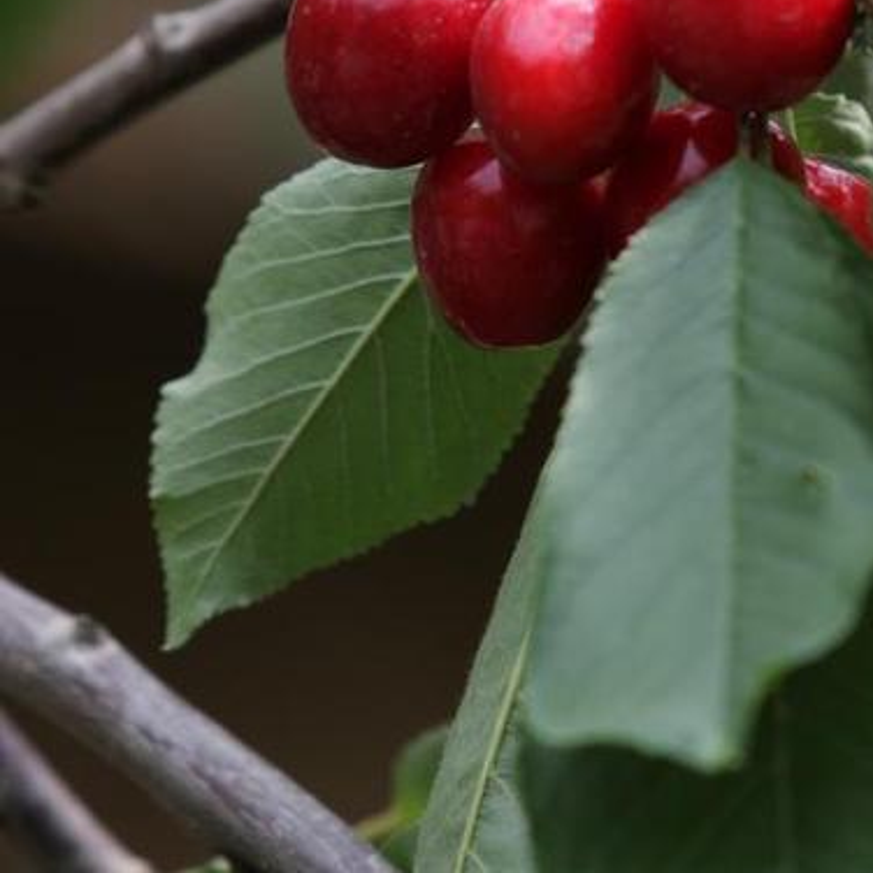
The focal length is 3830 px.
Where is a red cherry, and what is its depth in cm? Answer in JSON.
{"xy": [384, 49], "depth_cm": 39.9}
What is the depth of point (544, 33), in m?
0.378
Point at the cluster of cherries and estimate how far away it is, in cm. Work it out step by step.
Location: (574, 91)
Edges: (333, 152), (853, 17)
Apparent size = √((853 - 333)² + (152 - 17)²) = 537 px
True size ≈ 5.4 cm
Depth = focal length · true size / apparent size = 3830 · 5.4 / 537 = 38.5 cm
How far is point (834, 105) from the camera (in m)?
0.430
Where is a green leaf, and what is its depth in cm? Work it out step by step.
Location: (713, 474)
Edges: (644, 748), (783, 182)
Apparent size = √((783 - 644)² + (748 - 182)²) = 583 px
True size ≈ 5.3 cm
Depth = focal length · true size / apparent size = 3830 · 5.3 / 583 = 34.8 cm
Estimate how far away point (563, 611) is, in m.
0.342
